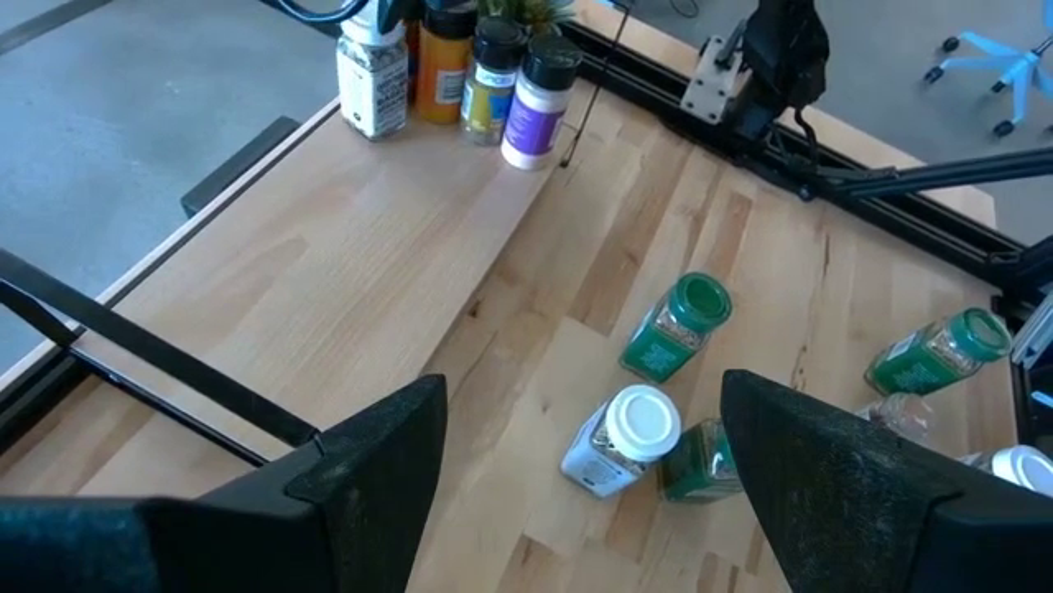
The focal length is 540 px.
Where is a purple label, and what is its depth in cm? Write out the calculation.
Position in the image: (532, 129)
Edge pixels: (509, 120), (555, 135)
Span in pixels = sqrt((555 - 509)**2 + (135 - 120)**2) = 48 px
Real span ~ 4.3 cm
Distance from the camera = focal length * real span / span in pixels = 540 * 4.3 / 48 = 48.4 cm
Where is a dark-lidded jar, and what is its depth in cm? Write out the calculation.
Position in the image: (688, 313)
Edge pixels: (654, 308), (699, 350)
Span in pixels = sqrt((699 - 654)**2 + (350 - 308)**2) = 62 px
Real span ~ 4.5 cm
Distance from the camera = focal length * real span / span in pixels = 540 * 4.5 / 62 = 39.2 cm
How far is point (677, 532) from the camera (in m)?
0.402
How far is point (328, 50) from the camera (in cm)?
173.8
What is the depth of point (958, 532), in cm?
5.3
